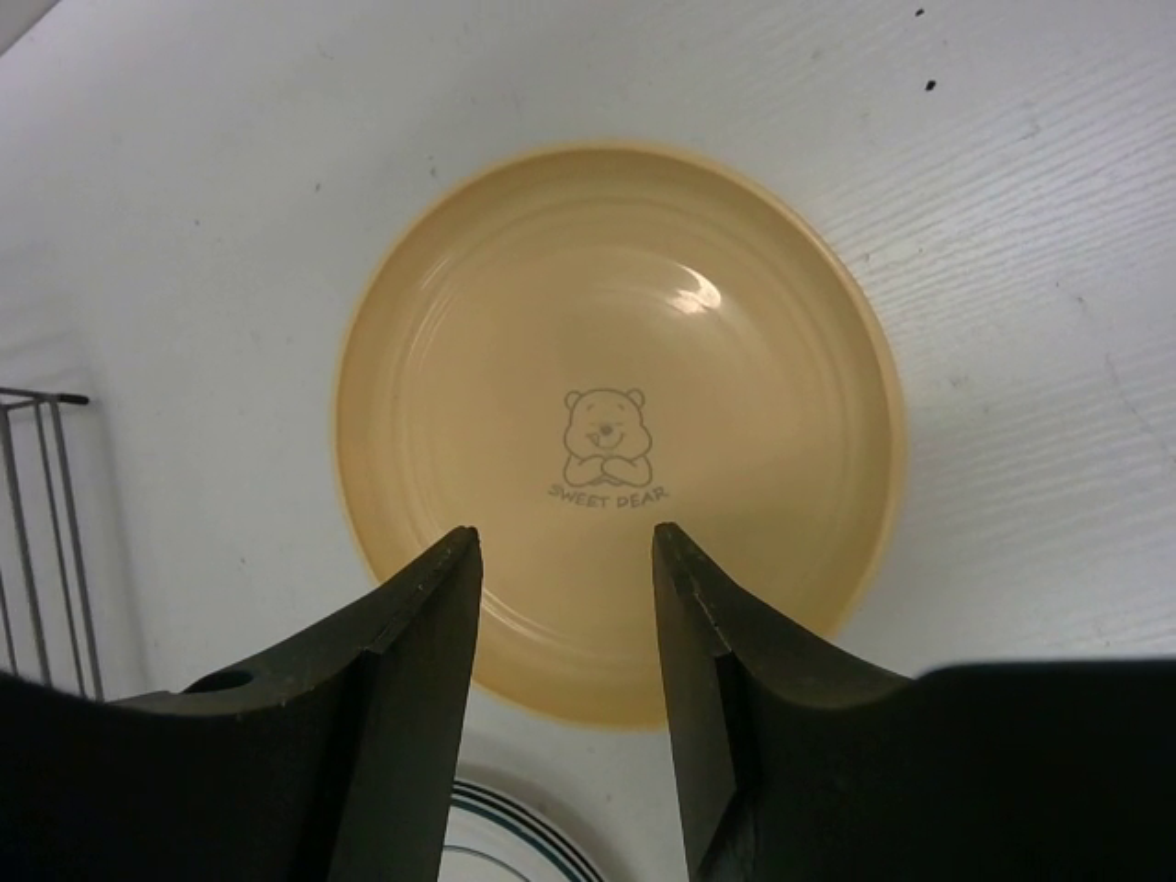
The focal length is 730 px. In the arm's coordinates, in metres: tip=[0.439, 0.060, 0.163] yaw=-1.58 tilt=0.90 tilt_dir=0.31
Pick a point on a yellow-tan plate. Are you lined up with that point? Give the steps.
Yellow-tan plate: at (610, 344)
Spot straight below the gripper: (702, 488)
Offset right in the picture: about -0.032 m
Offset up in the picture: about 0.053 m
Picture right, in the arm's axes = (cos(yaw), sin(yaw)) = (cos(-1.58), sin(-1.58)) = (-0.009, -1.000)
Picture up, in the arm's axes = (-sin(yaw), cos(yaw)) = (1.000, -0.009)
Move = offset right * picture right + offset up * picture up = -0.032 * (-0.009, -1.000) + 0.053 * (1.000, -0.009) = (0.053, 0.032) m
Target = tip + move = (0.439, 0.060) + (0.053, 0.032) = (0.492, 0.092) m
Distance to move = sqrt(0.053^2 + 0.032^2) = 0.062 m
Lined up (within 0.02 m)? 0.062 >= 0.02, so no
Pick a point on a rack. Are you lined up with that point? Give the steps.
Rack: at (46, 513)
Spot straight below the gripper: (702, 488)
Offset right in the picture: about -0.376 m
Offset up in the picture: about -0.023 m
Picture right, in the arm's axes = (cos(yaw), sin(yaw)) = (cos(-1.58), sin(-1.58)) = (-0.009, -1.000)
Picture up, in the arm's axes = (-sin(yaw), cos(yaw)) = (1.000, -0.009)
Move = offset right * picture right + offset up * picture up = -0.376 * (-0.009, -1.000) + (-0.023) * (1.000, -0.009) = (-0.020, 0.376) m
Target = tip + move = (0.439, 0.060) + (-0.020, 0.376) = (0.419, 0.436) m
Distance to move = sqrt((-0.020)^2 + 0.376^2) = 0.377 m
Lined up (within 0.02 m)? 0.377 >= 0.02, so no
